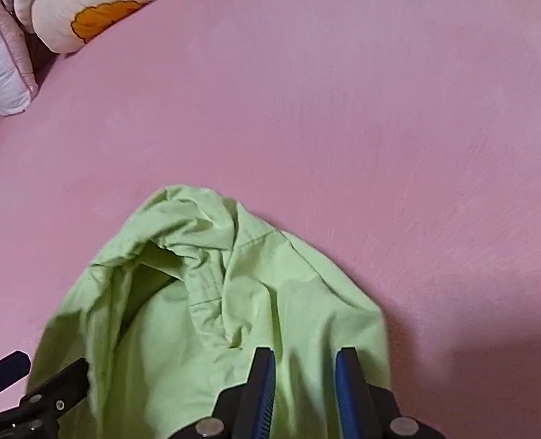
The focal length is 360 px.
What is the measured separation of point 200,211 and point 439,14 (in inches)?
10.62

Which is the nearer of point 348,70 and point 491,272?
point 491,272

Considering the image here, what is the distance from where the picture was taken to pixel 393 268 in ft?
0.555

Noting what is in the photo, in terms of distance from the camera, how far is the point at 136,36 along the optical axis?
21.53 inches

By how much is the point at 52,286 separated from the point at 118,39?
1.687 ft

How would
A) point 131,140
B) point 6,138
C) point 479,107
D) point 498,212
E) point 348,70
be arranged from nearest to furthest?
point 498,212, point 479,107, point 348,70, point 131,140, point 6,138

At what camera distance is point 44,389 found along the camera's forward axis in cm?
13.8

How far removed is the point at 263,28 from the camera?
0.362m

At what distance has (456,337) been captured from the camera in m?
0.139

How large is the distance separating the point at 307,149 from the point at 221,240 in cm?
9.5

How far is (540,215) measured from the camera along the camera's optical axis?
0.148m

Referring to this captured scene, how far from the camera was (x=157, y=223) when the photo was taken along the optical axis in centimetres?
17.6

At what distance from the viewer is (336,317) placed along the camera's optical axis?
0.446 ft

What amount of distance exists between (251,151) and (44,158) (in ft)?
1.262

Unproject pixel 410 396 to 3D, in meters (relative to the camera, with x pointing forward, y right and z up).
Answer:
(0.134, 0.059, -0.075)

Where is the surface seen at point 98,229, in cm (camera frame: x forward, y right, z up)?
(29.6, -15.2, -0.5)

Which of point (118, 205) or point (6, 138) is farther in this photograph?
point (6, 138)

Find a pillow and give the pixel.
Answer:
[1,54]
